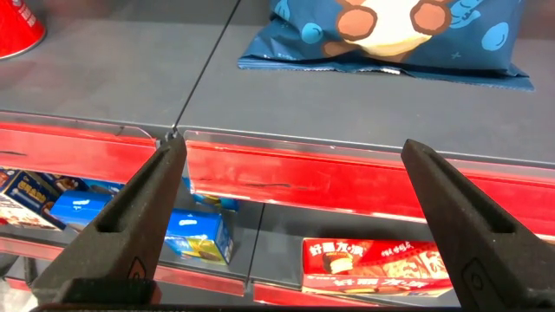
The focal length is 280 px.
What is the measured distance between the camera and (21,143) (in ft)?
0.712

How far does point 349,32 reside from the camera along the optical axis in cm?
19.0

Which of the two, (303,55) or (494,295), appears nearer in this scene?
(494,295)

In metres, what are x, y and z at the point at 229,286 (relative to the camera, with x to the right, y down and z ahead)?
(-0.088, 0.249, 0.534)

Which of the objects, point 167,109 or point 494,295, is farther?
point 167,109

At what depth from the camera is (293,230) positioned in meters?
0.570

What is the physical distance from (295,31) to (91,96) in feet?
0.551

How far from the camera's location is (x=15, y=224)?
0.598 meters

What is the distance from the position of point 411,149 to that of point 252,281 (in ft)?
1.604

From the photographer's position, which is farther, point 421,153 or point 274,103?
point 274,103

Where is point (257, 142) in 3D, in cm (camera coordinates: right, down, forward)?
(-1.3, -0.8, 18.8)

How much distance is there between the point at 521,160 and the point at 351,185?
101 mm

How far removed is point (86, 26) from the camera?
0.289 meters

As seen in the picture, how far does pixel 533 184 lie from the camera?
168 mm

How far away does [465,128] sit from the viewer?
186mm

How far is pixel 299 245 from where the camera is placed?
21.72 inches

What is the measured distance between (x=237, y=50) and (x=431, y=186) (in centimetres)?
20.4

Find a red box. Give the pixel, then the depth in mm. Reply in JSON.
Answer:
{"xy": [373, 259], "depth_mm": 437}
